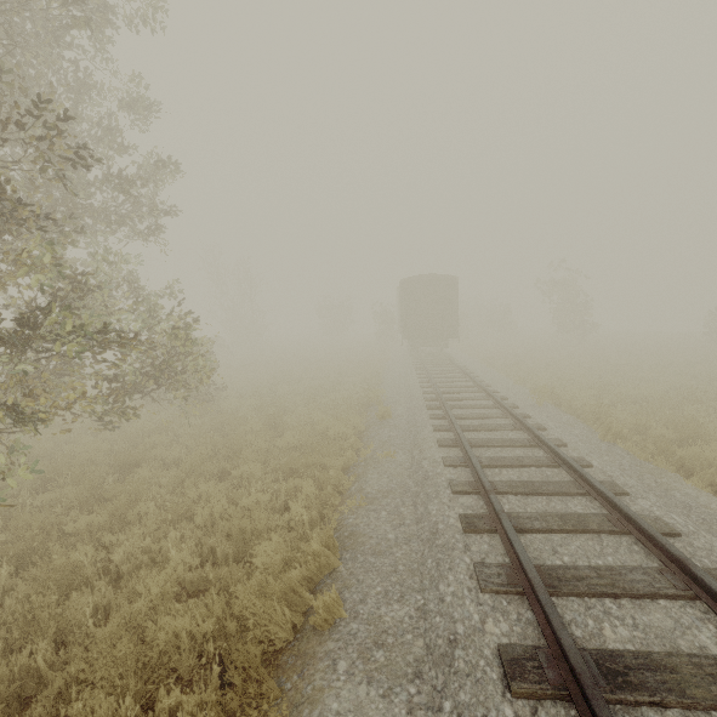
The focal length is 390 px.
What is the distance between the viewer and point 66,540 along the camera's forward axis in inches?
246

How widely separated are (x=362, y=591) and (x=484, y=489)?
2.36 metres

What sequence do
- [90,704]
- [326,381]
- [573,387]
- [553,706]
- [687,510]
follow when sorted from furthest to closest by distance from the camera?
[326,381]
[573,387]
[687,510]
[90,704]
[553,706]

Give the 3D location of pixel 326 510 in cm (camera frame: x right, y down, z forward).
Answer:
(-52, 253, 654)

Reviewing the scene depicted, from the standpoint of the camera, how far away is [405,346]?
3205 centimetres

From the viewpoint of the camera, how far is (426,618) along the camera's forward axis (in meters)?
3.73

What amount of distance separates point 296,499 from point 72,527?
3.27 m

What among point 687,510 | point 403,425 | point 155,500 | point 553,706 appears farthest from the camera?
point 403,425

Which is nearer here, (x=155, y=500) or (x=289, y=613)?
(x=289, y=613)

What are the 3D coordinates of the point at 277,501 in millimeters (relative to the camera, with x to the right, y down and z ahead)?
(-1487, 2628, 7210)

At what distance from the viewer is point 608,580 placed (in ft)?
12.6

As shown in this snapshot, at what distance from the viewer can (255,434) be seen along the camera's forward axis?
972 cm

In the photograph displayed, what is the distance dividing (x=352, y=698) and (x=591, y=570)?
8.70 ft

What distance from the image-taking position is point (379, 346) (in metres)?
33.8

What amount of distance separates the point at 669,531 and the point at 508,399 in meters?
7.32

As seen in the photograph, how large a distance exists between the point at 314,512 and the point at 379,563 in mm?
1956

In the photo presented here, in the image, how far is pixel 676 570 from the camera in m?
3.91

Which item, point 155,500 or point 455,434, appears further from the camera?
point 455,434

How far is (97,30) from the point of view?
22.8 ft

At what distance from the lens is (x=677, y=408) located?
1148cm

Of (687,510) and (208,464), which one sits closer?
(687,510)

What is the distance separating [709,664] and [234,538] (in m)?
5.04
